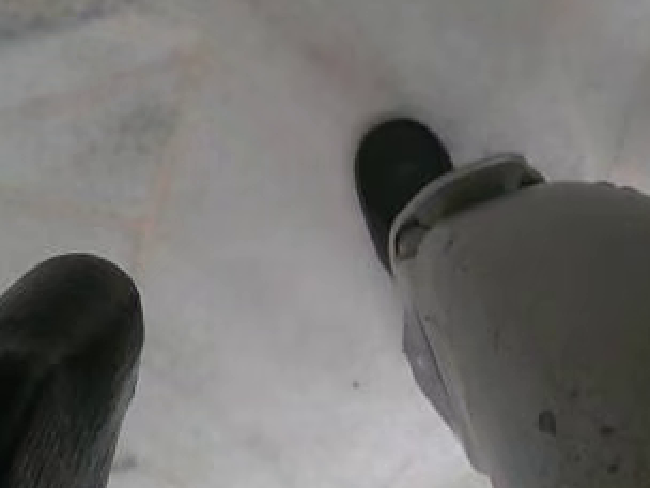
Q1. I'm checking: the point at (169, 65) further than 100 centimetres from the camera? Yes or no?
A1. no

Q2. Estimate the distance that separates the point at (272, 294) and the point at (169, 65). Give it in cm.
A2. 16.6

Q3. Camera distance of the point at (172, 418), in cm?
A3. 61.7

Q4. Depth reading at the point at (272, 294), in cm?
A4. 59.7

Q5. What is the distance between the camera and the point at (308, 163), in cm?
A5. 58.0

